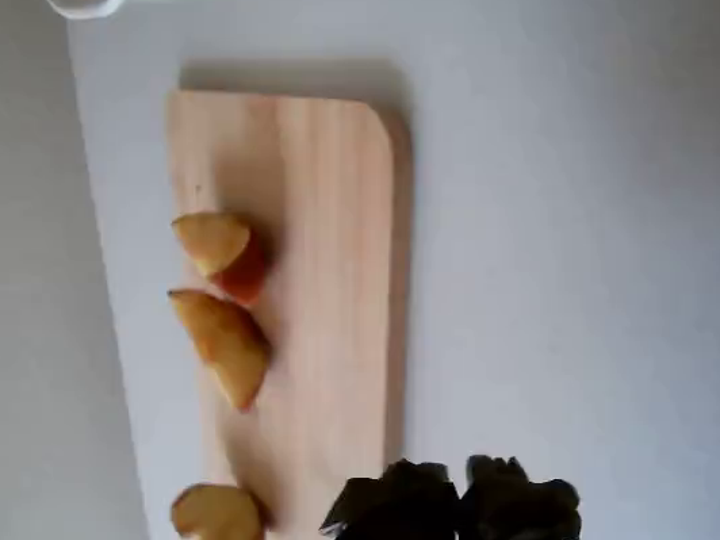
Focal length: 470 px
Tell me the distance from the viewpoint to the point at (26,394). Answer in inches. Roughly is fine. 15 in
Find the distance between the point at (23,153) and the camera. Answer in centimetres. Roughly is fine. 34 cm
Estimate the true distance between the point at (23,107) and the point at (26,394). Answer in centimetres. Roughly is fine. 22 cm
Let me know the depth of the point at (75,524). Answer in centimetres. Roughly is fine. 40 cm
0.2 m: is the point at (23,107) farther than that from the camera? yes
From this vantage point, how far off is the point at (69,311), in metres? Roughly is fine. 0.38 m
